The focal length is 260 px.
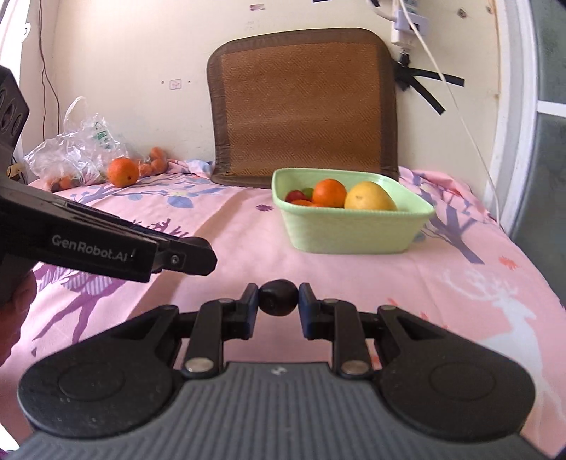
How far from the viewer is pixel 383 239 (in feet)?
0.814

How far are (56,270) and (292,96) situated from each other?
1.618 ft

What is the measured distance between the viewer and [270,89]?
19.20 inches

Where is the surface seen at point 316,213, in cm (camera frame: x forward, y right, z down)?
(22.7, 3.5, -1.2)

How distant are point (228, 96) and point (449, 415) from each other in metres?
0.591

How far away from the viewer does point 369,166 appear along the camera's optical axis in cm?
50.2

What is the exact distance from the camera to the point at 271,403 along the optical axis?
0.147 feet

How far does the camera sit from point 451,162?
475mm

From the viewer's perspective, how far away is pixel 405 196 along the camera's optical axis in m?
0.307

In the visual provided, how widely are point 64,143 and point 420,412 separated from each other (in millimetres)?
754

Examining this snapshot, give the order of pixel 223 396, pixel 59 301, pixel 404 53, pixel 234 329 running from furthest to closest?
pixel 404 53, pixel 59 301, pixel 234 329, pixel 223 396

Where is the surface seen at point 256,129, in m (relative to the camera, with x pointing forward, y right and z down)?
(0.527, -0.042, -0.205)

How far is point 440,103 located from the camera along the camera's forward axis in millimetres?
432

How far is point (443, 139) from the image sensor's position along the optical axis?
18.15 inches

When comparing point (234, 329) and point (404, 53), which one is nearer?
point (234, 329)

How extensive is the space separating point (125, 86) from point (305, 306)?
0.733 meters

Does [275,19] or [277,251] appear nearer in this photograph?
[277,251]

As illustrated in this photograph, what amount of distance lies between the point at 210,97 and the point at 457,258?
551 mm

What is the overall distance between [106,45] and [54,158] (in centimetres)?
36.0

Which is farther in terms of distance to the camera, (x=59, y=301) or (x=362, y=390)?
(x=59, y=301)

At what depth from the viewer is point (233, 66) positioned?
477 millimetres

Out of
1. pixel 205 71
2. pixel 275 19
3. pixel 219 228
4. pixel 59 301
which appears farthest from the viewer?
pixel 205 71

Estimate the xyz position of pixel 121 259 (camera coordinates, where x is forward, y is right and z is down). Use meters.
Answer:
(0.093, -0.062, 0.013)
